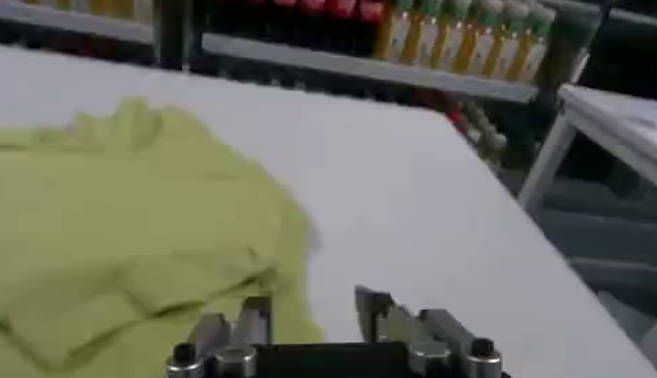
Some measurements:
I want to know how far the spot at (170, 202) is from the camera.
Maybe 0.382 metres.
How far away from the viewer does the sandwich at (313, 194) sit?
I can't find the sandwich in this picture.
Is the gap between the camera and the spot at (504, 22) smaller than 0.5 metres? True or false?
False.
